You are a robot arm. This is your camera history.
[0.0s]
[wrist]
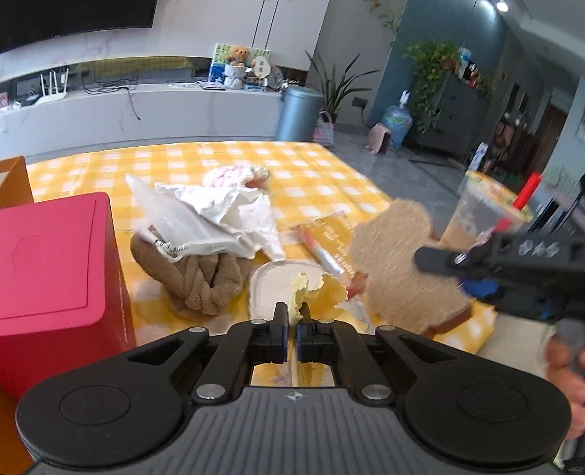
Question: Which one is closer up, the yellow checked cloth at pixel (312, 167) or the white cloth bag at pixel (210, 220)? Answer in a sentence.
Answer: In the comparison between the yellow checked cloth at pixel (312, 167) and the white cloth bag at pixel (210, 220), the closer to the camera is the white cloth bag.

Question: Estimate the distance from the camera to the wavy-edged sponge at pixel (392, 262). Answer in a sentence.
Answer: The camera is separated from the wavy-edged sponge at pixel (392, 262) by 20.6 centimeters.

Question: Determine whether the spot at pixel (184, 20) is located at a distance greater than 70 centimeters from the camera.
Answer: Yes

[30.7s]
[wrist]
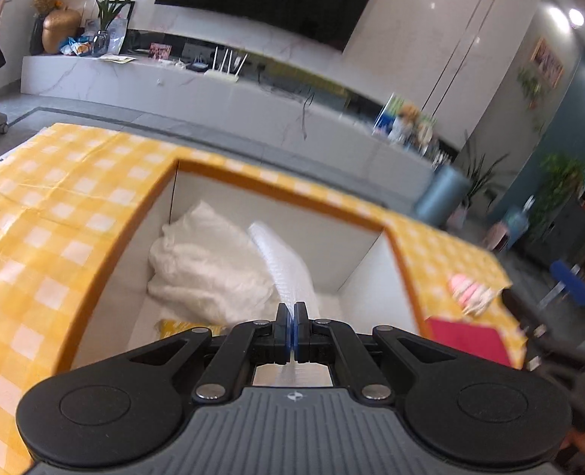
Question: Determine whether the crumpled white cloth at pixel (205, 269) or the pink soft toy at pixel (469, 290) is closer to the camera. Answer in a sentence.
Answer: Comparing how far the crumpled white cloth at pixel (205, 269) and the pink soft toy at pixel (469, 290) are from the camera, the nearer is the crumpled white cloth.

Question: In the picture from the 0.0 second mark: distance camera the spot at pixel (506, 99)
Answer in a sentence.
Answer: The range from the camera to the spot at pixel (506, 99) is 315.1 centimeters.

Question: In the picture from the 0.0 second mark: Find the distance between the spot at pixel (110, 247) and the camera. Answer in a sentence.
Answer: The distance from the camera to the spot at pixel (110, 247) comes out to 15.8 centimeters.

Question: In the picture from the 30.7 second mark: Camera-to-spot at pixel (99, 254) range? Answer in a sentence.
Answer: The distance between the lens and the spot at pixel (99, 254) is 24.6 centimeters.

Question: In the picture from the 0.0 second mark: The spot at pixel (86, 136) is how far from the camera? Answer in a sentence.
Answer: The camera sees the spot at pixel (86, 136) at a depth of 122.0 centimeters.

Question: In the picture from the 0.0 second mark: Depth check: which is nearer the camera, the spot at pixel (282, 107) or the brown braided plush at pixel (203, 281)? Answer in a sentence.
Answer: Depth-wise, of the spot at pixel (282, 107) and the brown braided plush at pixel (203, 281), the nearer is the brown braided plush at pixel (203, 281).

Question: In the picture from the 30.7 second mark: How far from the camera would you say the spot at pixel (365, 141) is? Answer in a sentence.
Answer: Looking through the camera, the spot at pixel (365, 141) is about 158.9 centimeters away.

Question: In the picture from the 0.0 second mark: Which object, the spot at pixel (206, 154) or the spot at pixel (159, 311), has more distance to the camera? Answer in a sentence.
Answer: Comparing how far the spot at pixel (206, 154) and the spot at pixel (159, 311) are from the camera, the farther is the spot at pixel (206, 154).

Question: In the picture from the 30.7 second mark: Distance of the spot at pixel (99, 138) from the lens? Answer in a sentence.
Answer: The spot at pixel (99, 138) is at a depth of 39.6 centimeters.

